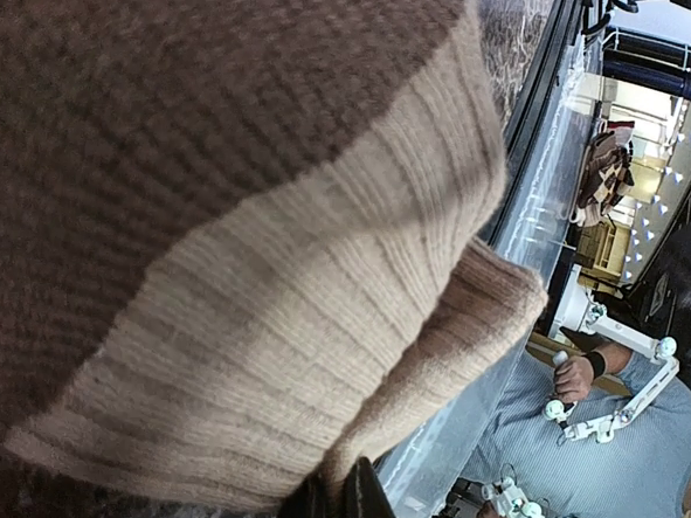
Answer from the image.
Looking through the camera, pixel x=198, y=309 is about 42 mm away.
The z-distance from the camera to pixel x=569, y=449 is 743 mm.
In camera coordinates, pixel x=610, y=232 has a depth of 3245 mm.
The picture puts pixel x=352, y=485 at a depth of 73 mm.
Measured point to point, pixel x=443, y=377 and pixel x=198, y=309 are 64 mm apart.
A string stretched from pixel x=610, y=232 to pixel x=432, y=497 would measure 3813 mm.
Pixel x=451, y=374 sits 89 mm from the camera.
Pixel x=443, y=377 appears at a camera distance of 88 mm.
